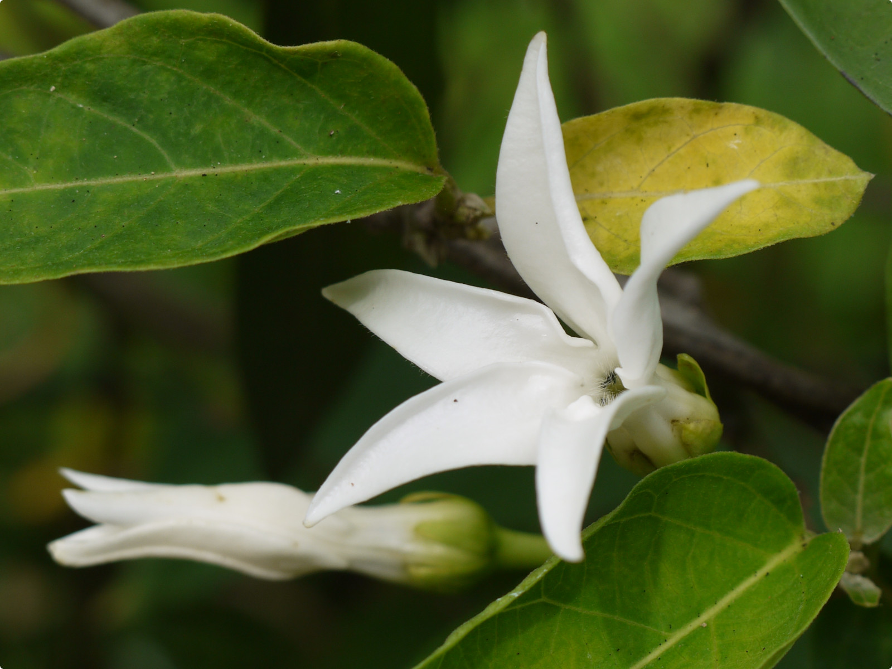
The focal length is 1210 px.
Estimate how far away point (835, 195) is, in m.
0.076
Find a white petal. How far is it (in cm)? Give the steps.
Pixel: (549, 209)
Edge pixels: (533, 38), (579, 333)
Apparent size = sqrt((579 - 533)^2 + (333 - 38)^2) = 299 px
Real size: about 1.7 cm
Distance = focal length * real size / apparent size = 1210 * 1.7 / 299 = 6.9 cm
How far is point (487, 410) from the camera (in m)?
0.068
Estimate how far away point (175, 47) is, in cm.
7.4
